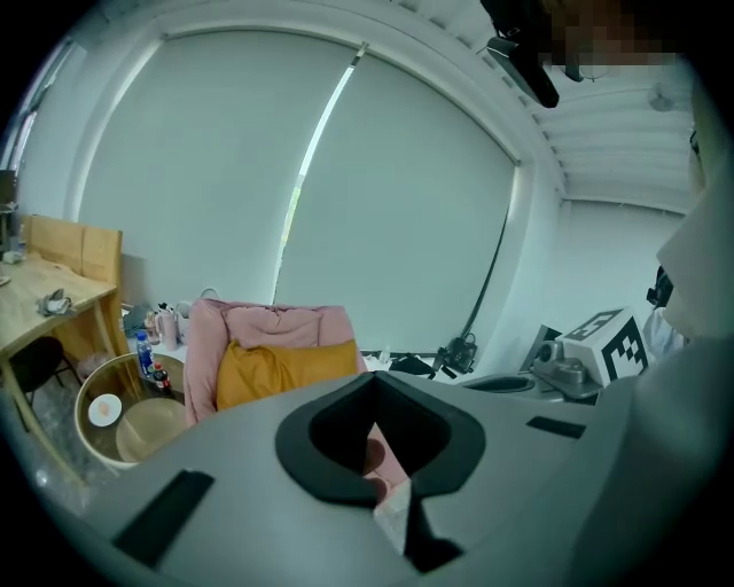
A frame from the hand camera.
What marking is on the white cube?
Black square fiducial-style patterns
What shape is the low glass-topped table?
Round
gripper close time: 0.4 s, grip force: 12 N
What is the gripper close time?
The gripper close time is 0.4 s.
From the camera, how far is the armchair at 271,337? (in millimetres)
The depth is 577 mm.
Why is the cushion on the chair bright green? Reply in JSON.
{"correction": "The cushion on the chair is not green; it is mustard yellow."}
